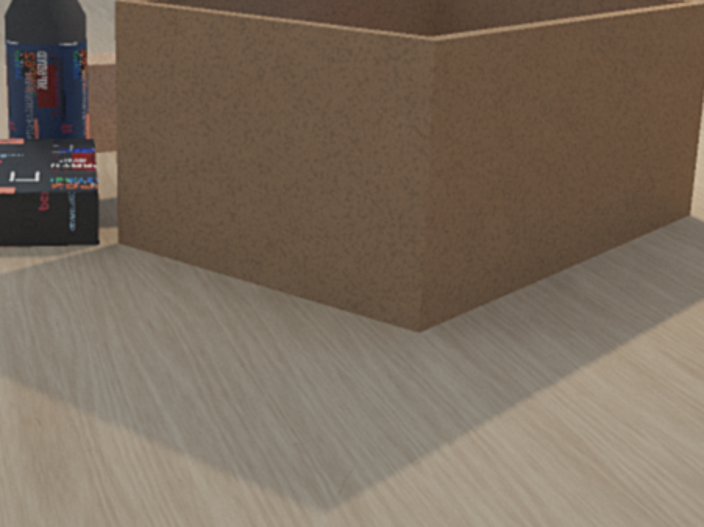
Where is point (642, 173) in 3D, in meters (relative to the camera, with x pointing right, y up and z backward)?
(0.214, 0.066, -0.941)

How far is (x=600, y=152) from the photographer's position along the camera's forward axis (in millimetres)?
879

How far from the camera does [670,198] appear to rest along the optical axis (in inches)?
39.04

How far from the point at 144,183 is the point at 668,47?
1.291 feet

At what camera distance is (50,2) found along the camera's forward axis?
100.9 cm

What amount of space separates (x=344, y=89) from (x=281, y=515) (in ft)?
0.971

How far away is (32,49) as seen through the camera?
1011 millimetres

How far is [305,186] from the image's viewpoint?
77.2cm

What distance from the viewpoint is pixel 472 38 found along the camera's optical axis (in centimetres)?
72.0

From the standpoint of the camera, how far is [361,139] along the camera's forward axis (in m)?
0.738

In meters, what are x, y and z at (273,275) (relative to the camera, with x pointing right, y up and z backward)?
(-0.050, -0.007, -0.804)

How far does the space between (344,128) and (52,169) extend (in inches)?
11.25

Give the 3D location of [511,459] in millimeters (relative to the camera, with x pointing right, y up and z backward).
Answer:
(73, -90, -587)

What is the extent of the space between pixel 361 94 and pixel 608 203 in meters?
0.254

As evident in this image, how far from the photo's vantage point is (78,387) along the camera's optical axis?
644 mm

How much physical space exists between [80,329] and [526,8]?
524 millimetres

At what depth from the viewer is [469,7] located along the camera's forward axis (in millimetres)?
1103
